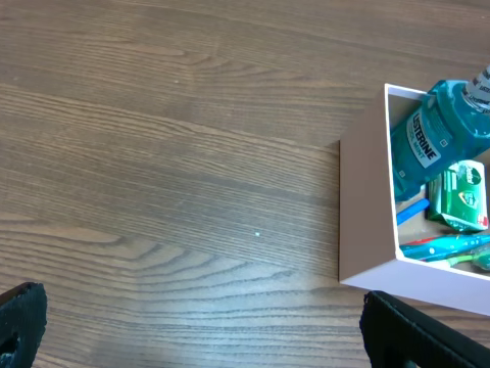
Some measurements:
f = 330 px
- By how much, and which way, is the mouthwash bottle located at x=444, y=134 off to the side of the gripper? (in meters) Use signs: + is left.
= -0.211
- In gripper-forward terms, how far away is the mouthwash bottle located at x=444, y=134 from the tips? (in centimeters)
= 20.5
